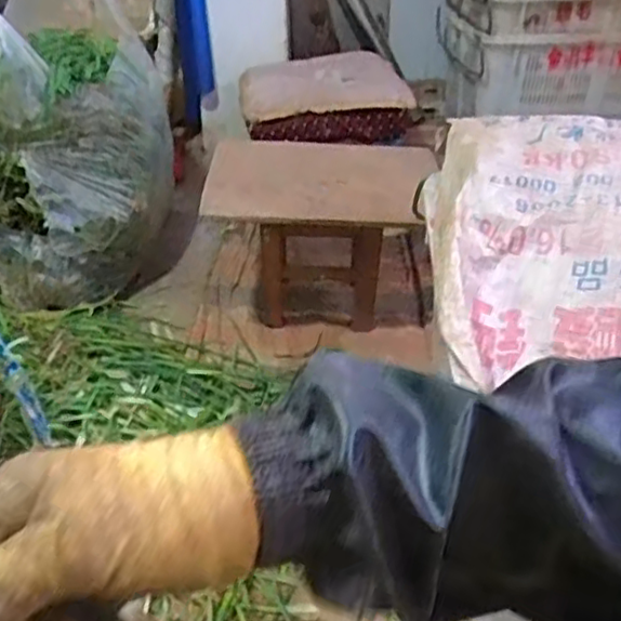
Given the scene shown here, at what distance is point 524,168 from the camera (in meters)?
0.879

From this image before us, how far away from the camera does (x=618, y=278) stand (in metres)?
0.769

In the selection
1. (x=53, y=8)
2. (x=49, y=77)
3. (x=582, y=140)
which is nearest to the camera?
(x=582, y=140)

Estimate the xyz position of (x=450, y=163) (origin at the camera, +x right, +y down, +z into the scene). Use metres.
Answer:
(0.173, -0.181, 0.891)

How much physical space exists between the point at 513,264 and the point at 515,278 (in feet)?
0.055

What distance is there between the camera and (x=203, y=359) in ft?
4.216

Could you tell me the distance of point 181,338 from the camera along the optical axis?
1340mm

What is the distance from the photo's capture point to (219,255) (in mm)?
1626

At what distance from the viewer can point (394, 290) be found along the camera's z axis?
1431 millimetres

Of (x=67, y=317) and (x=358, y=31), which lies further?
(x=358, y=31)

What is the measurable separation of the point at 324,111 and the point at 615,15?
30.63 inches

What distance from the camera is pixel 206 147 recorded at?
210.5 cm

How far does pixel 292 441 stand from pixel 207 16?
5.923 ft

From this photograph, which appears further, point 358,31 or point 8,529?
point 358,31

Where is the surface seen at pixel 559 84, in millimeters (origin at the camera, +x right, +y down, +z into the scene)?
(663, -600, 1931)

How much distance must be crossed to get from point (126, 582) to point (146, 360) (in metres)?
1.061

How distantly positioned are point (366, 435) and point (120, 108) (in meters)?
1.256

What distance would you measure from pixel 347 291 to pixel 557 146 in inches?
22.14

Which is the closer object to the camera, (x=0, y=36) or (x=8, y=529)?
(x=8, y=529)

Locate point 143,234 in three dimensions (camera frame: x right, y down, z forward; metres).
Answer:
(-0.341, -0.155, 1.453)

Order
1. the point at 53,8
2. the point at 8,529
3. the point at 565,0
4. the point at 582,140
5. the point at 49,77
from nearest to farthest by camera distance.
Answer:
the point at 8,529 < the point at 582,140 < the point at 49,77 < the point at 53,8 < the point at 565,0

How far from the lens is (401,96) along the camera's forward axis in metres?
1.712

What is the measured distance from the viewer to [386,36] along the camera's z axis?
6.816ft
